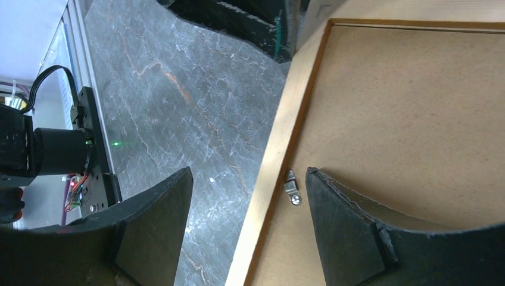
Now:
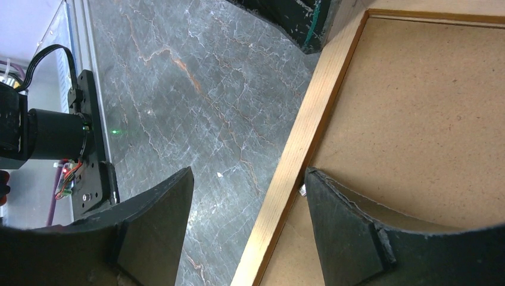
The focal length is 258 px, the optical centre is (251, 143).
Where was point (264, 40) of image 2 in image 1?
[244, 50]
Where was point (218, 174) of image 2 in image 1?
[211, 179]
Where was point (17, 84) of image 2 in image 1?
[24, 104]
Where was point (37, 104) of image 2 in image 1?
[44, 121]
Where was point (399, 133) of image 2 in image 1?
[366, 133]
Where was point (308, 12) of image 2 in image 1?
[271, 28]
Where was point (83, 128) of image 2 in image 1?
[86, 142]
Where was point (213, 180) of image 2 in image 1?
[206, 185]
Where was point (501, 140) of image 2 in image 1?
[453, 134]
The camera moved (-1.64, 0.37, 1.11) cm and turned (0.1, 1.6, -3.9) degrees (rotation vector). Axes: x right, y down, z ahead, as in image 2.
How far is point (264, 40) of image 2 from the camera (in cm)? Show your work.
Match in image 1: (244, 50)
Lens distortion: small
Without the rotation = (244, 50) rotated by (-0.1, -1.6, 3.9) degrees = (243, 50)
Shift in x = 243 - 264 = -21 px
Pixels from centre = 243 - 251 = -8 px
Depth = (focal length * move right - pixels from centre * move ahead) / shift = (258 * (-1.64) - (-8) * 1.11) / (-21) = (-423.12 - (-8.88)) / (-21) = -414.24 / (-21) = 19.7 cm
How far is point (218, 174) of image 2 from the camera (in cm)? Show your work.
Match in image 1: (211, 179)
Lens distortion: small
Without the rotation = (211, 179) rotated by (-0.1, -1.6, 3.9) degrees = (201, 177)
Shift in x = 201 - 218 = -17 px
Pixels from centre = 201 - 251 = -50 px
Depth = (focal length * move right - pixels from centre * move ahead) / shift = (258 * (-1.64) - (-50) * 1.11) / (-17) = (-423.12 - (-55.5)) / (-17) = -367.62 / (-17) = 21.6 cm
